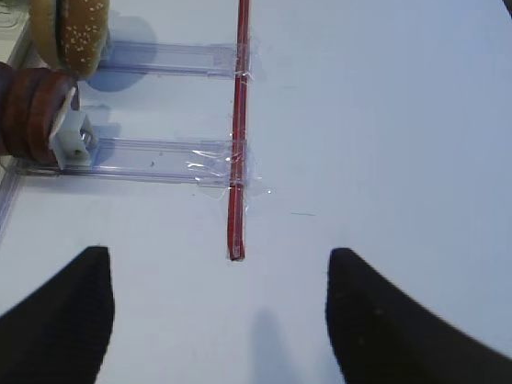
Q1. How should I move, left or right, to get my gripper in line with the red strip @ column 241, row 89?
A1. right

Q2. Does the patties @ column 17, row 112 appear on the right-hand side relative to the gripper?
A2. No.

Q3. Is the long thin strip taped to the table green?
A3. No, it's red.

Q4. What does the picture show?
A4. A pale tabletop with clear plastic strips and a red strip taped to it, a seeded bun and brown round pieces at the left, and dark gripper fingers at the bottom.

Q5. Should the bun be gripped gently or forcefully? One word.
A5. Gently

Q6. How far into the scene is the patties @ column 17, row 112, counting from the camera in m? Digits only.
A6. 0.294

